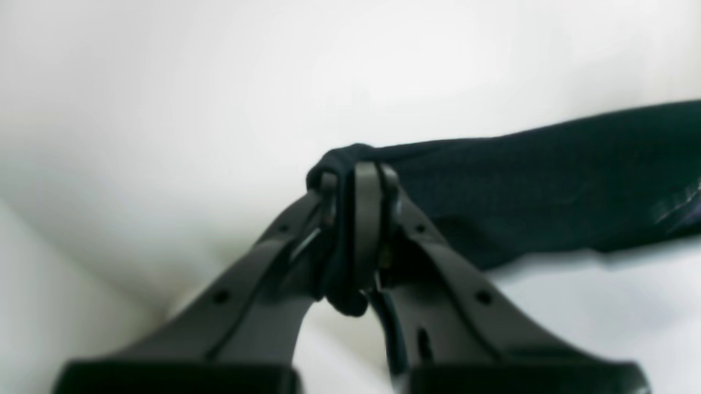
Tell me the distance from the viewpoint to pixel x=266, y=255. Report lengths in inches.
3.0 inches
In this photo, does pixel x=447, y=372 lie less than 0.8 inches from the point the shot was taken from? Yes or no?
no
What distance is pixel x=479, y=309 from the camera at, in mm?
60 millimeters
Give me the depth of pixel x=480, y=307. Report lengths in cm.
6.1 centimeters
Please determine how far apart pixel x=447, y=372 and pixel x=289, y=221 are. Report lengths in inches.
2.5 inches
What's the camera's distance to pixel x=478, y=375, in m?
0.039 meters
